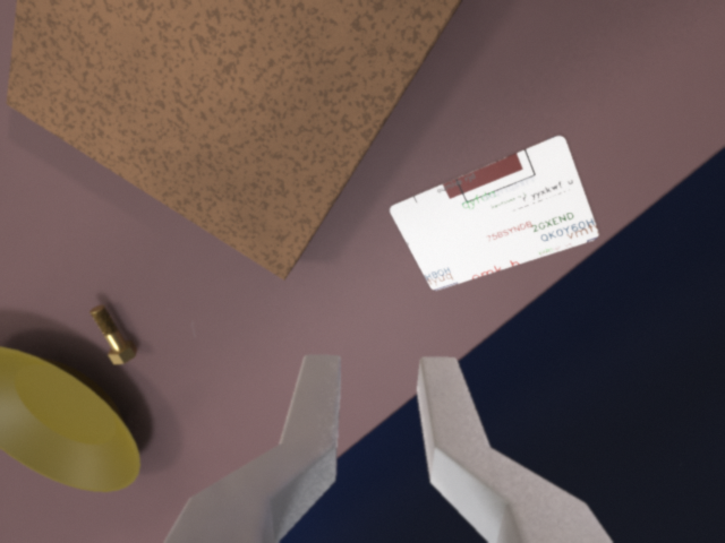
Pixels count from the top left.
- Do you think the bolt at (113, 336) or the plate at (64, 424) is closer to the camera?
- The bolt.
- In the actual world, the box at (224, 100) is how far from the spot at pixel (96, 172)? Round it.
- Roughly 0.11 metres.
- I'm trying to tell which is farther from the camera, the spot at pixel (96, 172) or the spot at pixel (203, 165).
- The spot at pixel (96, 172).
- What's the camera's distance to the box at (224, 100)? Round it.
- Roughly 0.21 metres.
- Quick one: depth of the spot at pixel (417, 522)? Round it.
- Roughly 0.80 metres.
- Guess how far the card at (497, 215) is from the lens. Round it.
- Roughly 0.23 metres.
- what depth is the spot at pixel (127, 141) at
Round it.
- Roughly 0.23 metres.
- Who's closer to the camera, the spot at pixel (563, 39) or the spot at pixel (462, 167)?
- The spot at pixel (563, 39).
